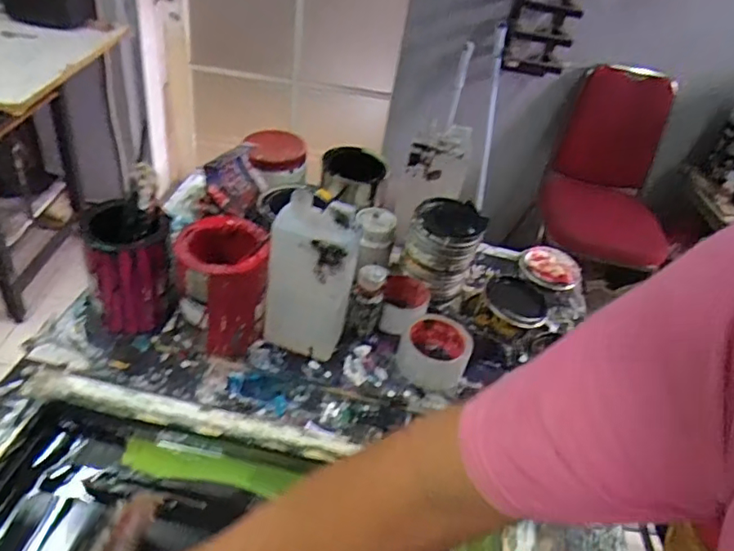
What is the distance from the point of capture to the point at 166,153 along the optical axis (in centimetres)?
231.3

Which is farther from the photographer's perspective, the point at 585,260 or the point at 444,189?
the point at 585,260

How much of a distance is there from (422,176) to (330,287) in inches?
11.77

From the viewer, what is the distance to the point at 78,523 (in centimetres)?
54.9

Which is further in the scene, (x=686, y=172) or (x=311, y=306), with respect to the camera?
(x=686, y=172)

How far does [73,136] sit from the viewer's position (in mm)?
1917

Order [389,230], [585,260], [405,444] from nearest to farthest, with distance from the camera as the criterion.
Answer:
[405,444] < [389,230] < [585,260]

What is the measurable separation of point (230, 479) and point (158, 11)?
2018 millimetres

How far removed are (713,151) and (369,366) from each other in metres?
1.94

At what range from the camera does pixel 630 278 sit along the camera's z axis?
2206 mm

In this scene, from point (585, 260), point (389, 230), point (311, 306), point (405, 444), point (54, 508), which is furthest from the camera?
point (585, 260)

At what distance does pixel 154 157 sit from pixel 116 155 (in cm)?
20.1

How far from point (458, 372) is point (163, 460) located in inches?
14.80

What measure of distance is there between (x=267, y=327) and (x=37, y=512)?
31.2cm

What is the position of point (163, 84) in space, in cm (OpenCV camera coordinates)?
(-78.9, -73.9, 214.3)

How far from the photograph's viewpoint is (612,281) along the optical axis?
2125mm

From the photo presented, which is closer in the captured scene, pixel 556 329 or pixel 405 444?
pixel 405 444

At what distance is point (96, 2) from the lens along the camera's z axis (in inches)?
71.74

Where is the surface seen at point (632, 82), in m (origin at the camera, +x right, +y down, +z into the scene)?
(0.995, -0.722, 2.077)

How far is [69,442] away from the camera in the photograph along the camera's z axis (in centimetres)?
60.0

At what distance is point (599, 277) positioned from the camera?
2.11 meters

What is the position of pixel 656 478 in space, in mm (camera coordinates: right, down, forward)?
(135, 95, 258)

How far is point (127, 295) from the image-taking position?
0.69 m
